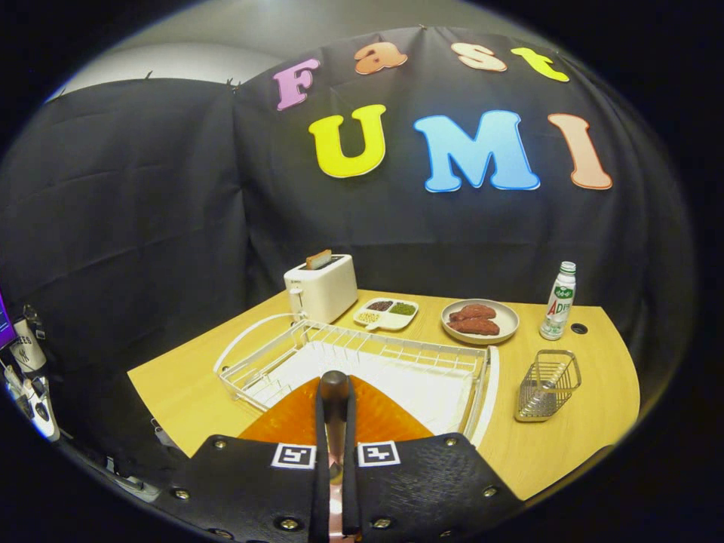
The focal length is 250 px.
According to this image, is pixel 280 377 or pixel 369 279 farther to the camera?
pixel 369 279

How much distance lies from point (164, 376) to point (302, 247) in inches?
30.47

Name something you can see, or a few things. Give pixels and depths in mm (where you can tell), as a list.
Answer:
- white wire dish rack [367, 351]
- orange ribbed plate [289, 423]: 84 mm
- plastic bottle [558, 302]
- divided snack dish [385, 313]: 673 mm
- spoon [334, 385]: 106 mm
- small metal wire basket [547, 385]

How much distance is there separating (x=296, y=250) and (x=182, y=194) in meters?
0.607

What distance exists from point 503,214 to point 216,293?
120.8 cm

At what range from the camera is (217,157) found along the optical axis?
0.932m

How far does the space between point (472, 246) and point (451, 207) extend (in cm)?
15.5

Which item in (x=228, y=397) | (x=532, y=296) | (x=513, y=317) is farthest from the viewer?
(x=532, y=296)

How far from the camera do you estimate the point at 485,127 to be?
23.25 inches

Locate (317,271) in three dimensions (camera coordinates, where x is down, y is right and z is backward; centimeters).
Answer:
(-0.2, -11.6, -63.4)

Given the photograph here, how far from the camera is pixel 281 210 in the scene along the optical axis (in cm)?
101.0

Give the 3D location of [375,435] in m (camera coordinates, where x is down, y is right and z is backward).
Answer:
(0.075, 0.007, -0.079)

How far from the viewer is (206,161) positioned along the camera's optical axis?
2.921ft

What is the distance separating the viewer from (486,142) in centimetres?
60.9

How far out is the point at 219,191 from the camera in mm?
976

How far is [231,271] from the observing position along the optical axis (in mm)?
1071

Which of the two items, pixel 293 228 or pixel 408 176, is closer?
pixel 408 176

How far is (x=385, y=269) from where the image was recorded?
881 mm
